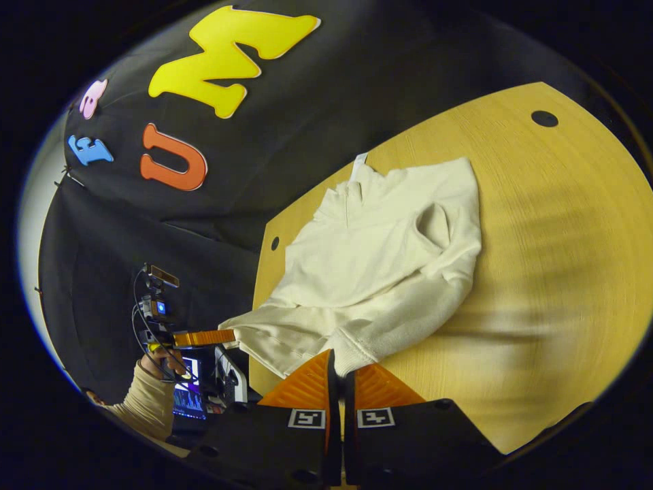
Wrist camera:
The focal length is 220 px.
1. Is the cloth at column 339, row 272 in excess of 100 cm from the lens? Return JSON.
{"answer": false}
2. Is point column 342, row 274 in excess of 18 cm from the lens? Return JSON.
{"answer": true}
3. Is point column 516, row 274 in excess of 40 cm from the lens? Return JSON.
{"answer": false}
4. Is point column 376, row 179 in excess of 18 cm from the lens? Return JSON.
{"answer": true}
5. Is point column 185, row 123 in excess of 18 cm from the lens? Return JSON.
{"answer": true}
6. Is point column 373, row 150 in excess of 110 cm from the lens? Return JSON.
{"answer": false}
